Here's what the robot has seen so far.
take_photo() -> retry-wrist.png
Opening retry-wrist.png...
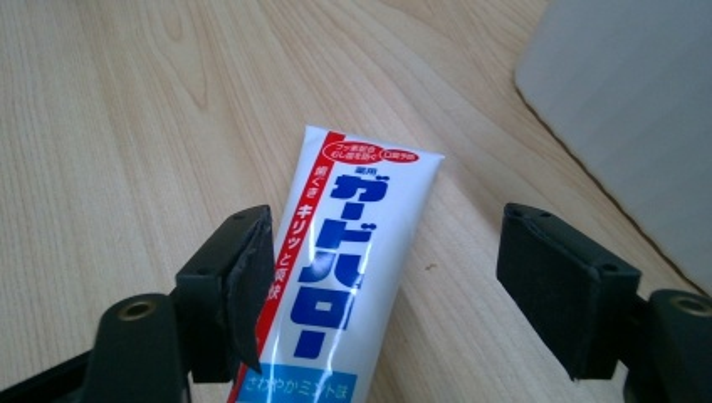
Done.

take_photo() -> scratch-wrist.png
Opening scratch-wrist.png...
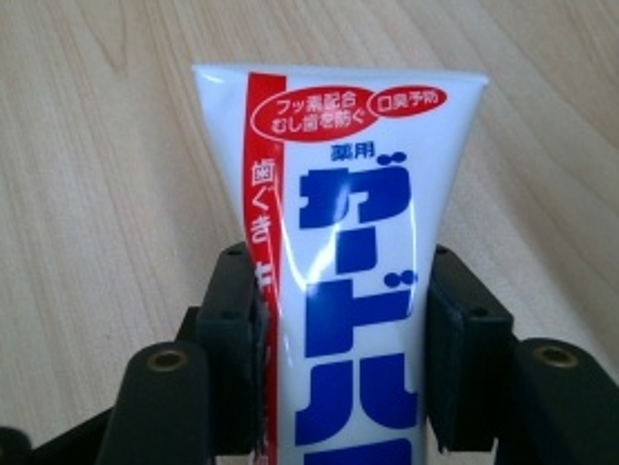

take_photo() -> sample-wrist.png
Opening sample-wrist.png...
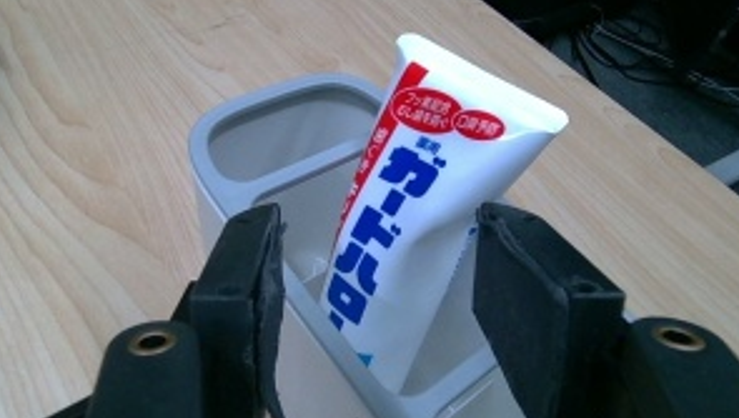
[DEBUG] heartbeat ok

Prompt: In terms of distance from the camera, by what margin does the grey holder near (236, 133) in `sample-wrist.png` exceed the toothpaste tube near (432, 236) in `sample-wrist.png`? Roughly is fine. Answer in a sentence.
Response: The additional distance from the camera to the grey holder near (236, 133) in `sample-wrist.png`, beyond the toothpaste tube near (432, 236) in `sample-wrist.png`, is 3 centimetres.

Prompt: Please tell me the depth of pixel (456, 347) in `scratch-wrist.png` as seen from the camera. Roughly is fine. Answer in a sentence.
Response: Looking through the camera, pixel (456, 347) in `scratch-wrist.png` is about 7 centimetres away.

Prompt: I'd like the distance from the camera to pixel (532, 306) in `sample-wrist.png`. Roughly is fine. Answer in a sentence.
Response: The camera sees pixel (532, 306) in `sample-wrist.png` at a depth of 8 centimetres.

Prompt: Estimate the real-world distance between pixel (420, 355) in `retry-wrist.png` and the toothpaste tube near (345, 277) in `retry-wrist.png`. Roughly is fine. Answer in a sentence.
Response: The estimated distance from the toothpaste tube near (345, 277) in `retry-wrist.png` to pixel (420, 355) in `retry-wrist.png` is 5 centimetres.

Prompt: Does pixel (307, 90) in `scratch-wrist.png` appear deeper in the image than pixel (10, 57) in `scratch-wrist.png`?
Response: No

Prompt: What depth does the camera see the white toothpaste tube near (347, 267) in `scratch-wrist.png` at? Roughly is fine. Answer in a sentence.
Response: From the lens, the white toothpaste tube near (347, 267) in `scratch-wrist.png` is about 8 centimetres away.

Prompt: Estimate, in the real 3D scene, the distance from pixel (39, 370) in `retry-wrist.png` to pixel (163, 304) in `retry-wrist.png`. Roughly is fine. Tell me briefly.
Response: Pixel (39, 370) in `retry-wrist.png` and pixel (163, 304) in `retry-wrist.png` are 11 centimetres apart.

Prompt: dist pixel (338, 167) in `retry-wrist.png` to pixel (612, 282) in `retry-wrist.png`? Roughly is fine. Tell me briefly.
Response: Pixel (338, 167) in `retry-wrist.png` and pixel (612, 282) in `retry-wrist.png` are 10 centimetres apart.

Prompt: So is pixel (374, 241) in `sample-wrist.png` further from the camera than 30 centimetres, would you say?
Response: No

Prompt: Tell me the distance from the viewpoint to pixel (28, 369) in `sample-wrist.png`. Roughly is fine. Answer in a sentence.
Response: From the look of it, pixel (28, 369) in `sample-wrist.png` is 22 centimetres from the camera.

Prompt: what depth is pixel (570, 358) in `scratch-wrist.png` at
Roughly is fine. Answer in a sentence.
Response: The distance from the camera to pixel (570, 358) in `scratch-wrist.png` is 7 centimetres.

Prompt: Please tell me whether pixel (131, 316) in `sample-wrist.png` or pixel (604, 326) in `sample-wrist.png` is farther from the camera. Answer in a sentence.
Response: Between pixel (131, 316) in `sample-wrist.png` and pixel (604, 326) in `sample-wrist.png`, the object deeper in the scene is pixel (131, 316) in `sample-wrist.png`.

